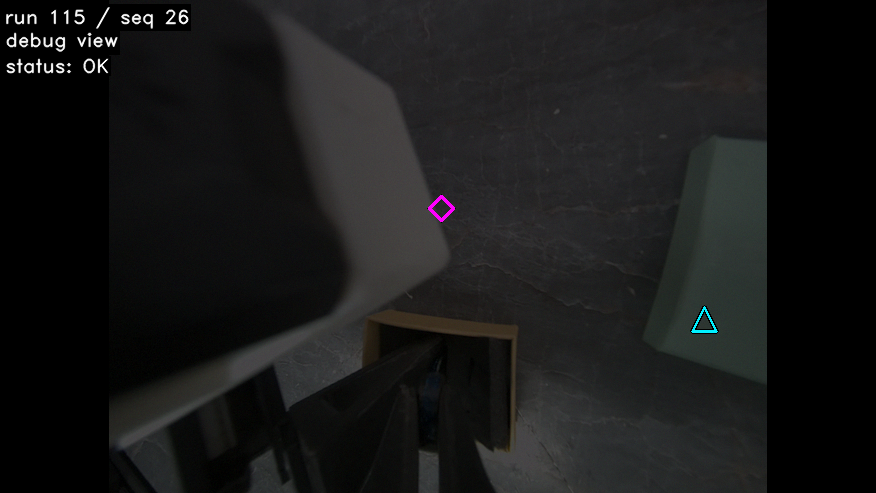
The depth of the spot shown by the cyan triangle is 10.6 cm.
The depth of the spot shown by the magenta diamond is 16.2 cm.
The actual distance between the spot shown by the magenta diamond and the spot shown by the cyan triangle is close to 12.1 cm.
